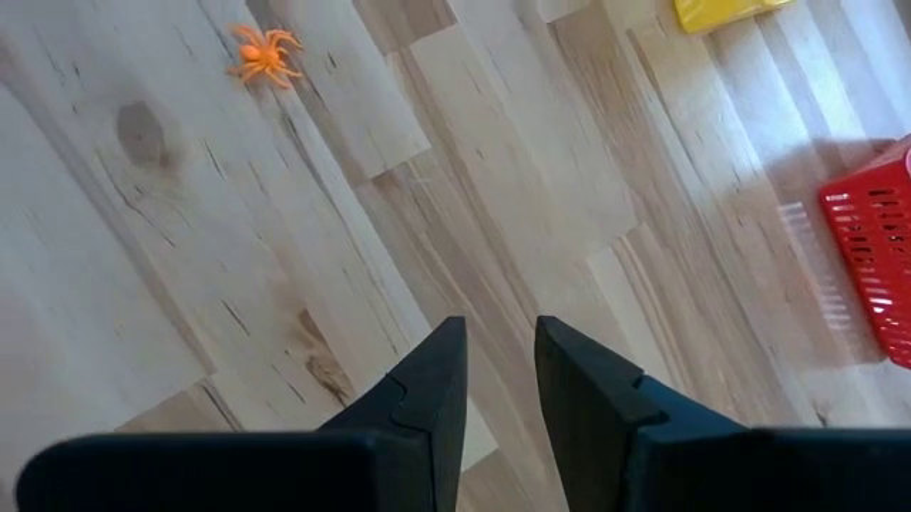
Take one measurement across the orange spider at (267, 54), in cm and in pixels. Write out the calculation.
Physical span ≈ 2.1 cm
Edges: (265, 73), (270, 29)
Span in the image = √((270 - 265)² + (73 - 29)²) = 44 px
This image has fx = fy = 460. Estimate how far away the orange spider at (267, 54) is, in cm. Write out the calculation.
Distance = focal length × physical span / span in the image = 460 × 2.1 / 44 = 22.0 cm
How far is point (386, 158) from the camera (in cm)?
21.9
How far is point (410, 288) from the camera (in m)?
0.219
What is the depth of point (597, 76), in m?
0.251
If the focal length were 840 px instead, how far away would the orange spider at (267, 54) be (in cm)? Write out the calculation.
Distance = focal length × physical span / span in the image = 840 × 2.1 / 44 = 40.1 cm
